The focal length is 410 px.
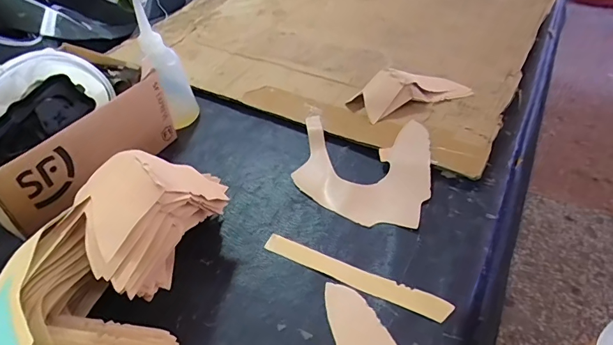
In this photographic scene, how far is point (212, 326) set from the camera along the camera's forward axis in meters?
0.35

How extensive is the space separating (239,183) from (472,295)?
26.8 centimetres

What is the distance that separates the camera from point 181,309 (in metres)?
0.36

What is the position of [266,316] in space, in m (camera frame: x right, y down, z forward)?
(-0.035, 0.125, 0.357)

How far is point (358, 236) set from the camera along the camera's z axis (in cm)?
41.5

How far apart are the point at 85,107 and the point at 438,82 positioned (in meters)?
0.43

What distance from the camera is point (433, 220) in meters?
0.42

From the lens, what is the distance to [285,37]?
0.68 meters

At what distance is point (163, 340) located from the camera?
1.096ft

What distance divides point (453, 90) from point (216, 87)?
1.099ft

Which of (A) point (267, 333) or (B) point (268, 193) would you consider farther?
(B) point (268, 193)

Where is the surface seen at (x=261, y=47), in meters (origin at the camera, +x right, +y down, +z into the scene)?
(-0.072, -0.199, 0.656)

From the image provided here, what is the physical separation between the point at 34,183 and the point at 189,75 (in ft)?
0.99

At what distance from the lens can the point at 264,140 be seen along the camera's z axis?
526 mm

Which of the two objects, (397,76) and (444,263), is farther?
(397,76)

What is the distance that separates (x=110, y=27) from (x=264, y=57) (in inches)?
13.35

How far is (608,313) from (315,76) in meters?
1.09

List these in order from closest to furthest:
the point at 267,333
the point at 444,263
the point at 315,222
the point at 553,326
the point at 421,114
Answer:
1. the point at 267,333
2. the point at 444,263
3. the point at 315,222
4. the point at 421,114
5. the point at 553,326

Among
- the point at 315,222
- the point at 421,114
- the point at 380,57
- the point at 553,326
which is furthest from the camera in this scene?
the point at 553,326

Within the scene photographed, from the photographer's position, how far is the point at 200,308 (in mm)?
365

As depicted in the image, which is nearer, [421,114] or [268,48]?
[421,114]

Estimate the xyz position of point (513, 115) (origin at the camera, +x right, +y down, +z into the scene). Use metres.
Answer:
(0.261, -0.072, 0.518)

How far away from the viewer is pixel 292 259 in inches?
15.65
